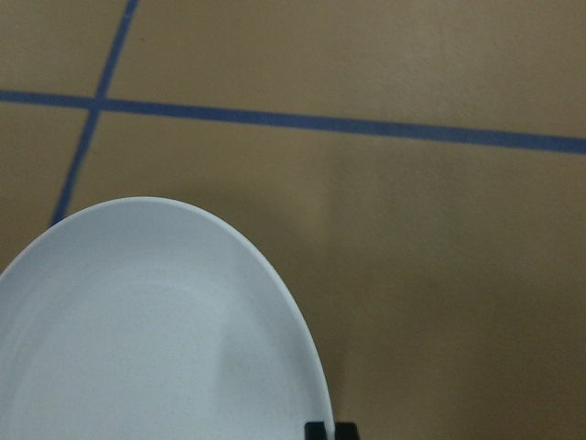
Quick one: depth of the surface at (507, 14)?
~11.0 in.
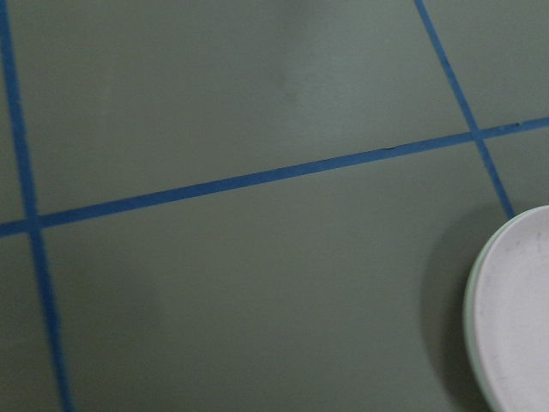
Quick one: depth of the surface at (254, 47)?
~14.4 in.
